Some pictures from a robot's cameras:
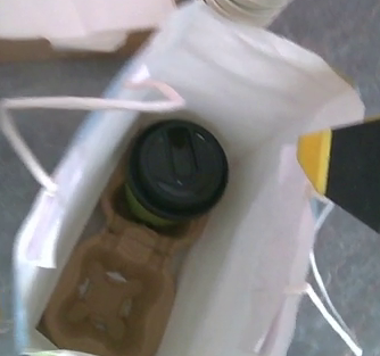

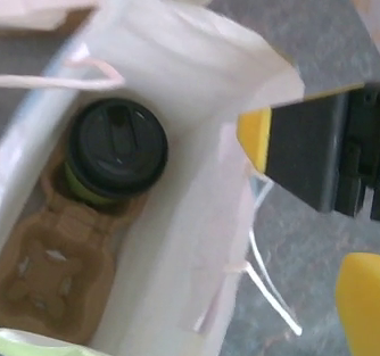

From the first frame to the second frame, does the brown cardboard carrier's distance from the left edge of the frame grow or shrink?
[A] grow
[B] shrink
[B] shrink
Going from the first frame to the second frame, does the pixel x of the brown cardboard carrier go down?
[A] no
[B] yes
[B] yes
